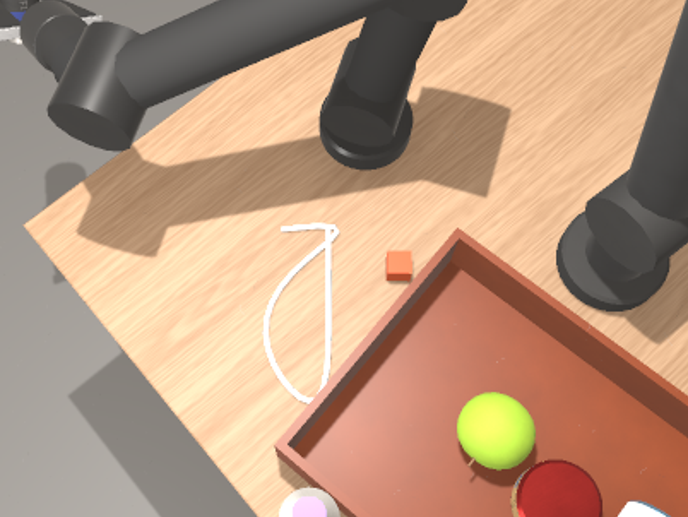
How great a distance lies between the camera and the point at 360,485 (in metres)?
0.985

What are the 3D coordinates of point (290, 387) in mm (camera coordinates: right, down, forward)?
(-59, 139, 1014)

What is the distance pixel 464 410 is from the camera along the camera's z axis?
0.963 meters

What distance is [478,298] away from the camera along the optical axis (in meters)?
1.058

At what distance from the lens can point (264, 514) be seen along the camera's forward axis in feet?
3.197

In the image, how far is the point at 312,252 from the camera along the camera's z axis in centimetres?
106.7

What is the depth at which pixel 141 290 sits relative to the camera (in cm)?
105.3

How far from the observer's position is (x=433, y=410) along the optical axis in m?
1.014

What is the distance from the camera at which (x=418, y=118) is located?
3.727 feet

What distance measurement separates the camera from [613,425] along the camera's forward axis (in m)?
1.014
